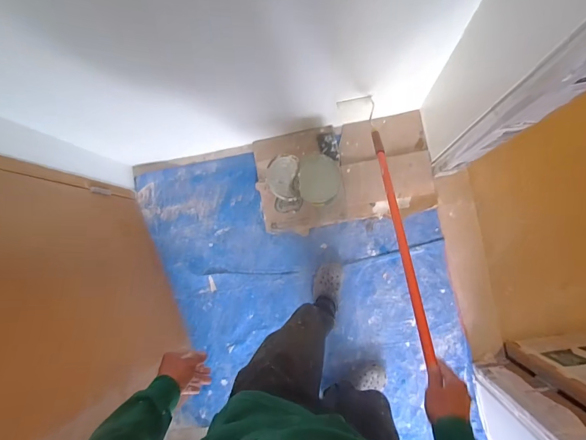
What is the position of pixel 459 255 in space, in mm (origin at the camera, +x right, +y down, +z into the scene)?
(622, 134, 1319)

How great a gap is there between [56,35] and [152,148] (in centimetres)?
49.5

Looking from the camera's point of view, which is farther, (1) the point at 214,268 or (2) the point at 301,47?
(1) the point at 214,268

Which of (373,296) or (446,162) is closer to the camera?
(446,162)

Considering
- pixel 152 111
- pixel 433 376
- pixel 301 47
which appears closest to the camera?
pixel 433 376

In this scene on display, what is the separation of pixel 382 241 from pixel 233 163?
2.203 ft

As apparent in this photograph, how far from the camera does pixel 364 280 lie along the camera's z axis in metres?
1.343

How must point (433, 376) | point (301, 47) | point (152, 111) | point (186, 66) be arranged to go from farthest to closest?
point (152, 111)
point (186, 66)
point (301, 47)
point (433, 376)

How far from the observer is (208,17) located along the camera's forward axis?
3.620 feet

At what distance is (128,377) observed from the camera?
3.394 ft

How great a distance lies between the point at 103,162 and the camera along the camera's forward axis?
56.44 inches

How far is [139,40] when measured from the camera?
1159 millimetres

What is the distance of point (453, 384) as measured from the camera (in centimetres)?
56.2

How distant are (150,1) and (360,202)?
0.960m

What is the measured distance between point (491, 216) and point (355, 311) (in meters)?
0.737

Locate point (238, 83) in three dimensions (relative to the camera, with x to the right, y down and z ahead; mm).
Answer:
(-197, -494, 1275)

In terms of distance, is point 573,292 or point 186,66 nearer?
point 186,66

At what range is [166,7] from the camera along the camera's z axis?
1098 millimetres

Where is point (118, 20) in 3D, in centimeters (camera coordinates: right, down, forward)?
(-55.0, -62.8, 111.2)

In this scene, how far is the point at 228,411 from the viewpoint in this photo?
560 millimetres

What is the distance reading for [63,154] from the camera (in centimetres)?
134.3

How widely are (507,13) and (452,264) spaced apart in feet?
2.780

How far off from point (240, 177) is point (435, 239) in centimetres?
79.7
